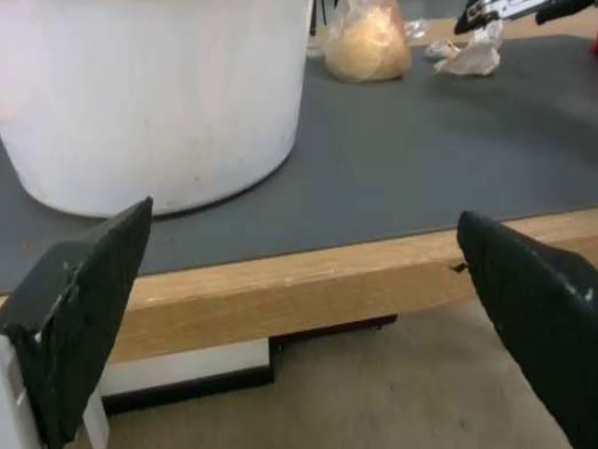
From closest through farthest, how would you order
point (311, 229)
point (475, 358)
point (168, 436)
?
point (311, 229) < point (168, 436) < point (475, 358)

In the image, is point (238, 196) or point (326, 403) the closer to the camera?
point (238, 196)

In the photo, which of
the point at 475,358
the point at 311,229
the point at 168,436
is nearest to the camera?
the point at 311,229

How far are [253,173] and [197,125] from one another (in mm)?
47

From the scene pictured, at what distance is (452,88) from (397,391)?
0.879 m

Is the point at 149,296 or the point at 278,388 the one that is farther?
the point at 278,388

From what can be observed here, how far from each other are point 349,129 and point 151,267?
0.620 feet

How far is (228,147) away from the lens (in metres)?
0.191

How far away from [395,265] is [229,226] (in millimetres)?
83

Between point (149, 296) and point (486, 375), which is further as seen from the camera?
point (486, 375)

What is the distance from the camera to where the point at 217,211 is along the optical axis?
0.666 ft

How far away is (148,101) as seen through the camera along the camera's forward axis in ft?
0.515

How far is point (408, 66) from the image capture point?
41.7cm

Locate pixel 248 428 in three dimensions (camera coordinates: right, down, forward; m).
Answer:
(-0.140, 0.420, 1.017)

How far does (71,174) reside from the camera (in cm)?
17.2

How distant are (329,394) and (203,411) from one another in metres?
0.366

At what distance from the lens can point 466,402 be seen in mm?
1094

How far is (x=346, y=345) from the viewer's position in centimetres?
123.9

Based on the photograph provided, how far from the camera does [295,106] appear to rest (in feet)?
0.768

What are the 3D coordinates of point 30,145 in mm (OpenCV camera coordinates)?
(-133, -29, 173)

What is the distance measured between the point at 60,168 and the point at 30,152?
0.020 m

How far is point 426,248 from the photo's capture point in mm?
182

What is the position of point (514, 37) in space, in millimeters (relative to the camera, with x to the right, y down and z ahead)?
(344, -226, 613)
